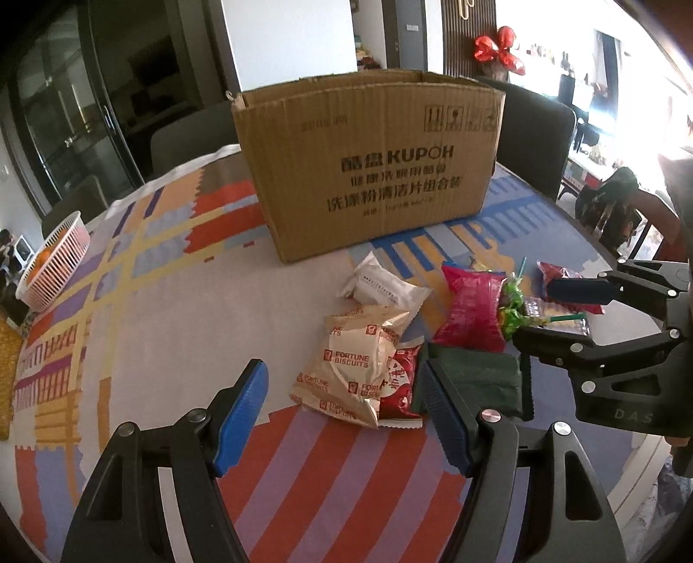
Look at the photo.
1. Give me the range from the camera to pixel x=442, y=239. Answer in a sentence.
Pixel x=442, y=239 sits 25.5 cm from the camera.
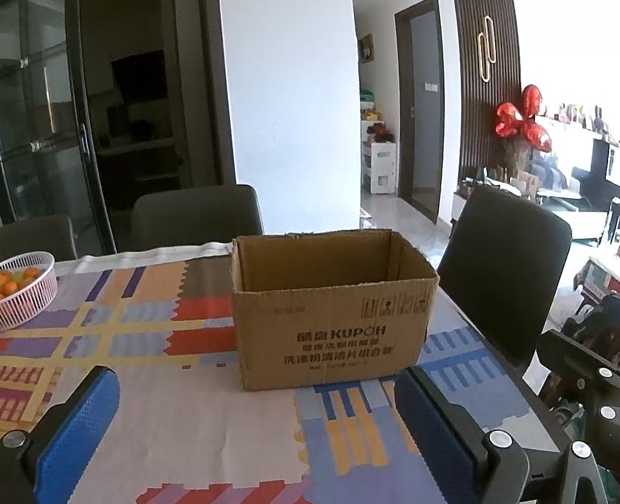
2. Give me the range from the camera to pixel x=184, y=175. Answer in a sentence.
Pixel x=184, y=175 sits 169.2 cm from the camera.
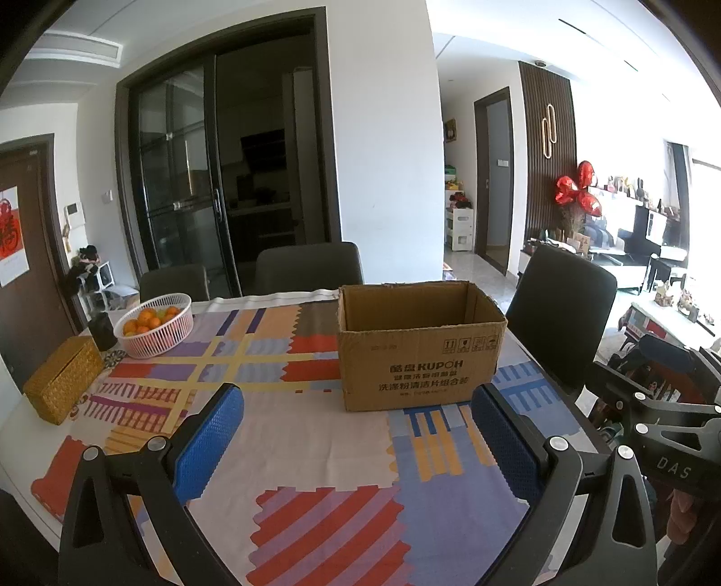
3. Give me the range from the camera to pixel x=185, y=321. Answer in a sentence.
Pixel x=185, y=321 sits 62.7 cm from the camera.
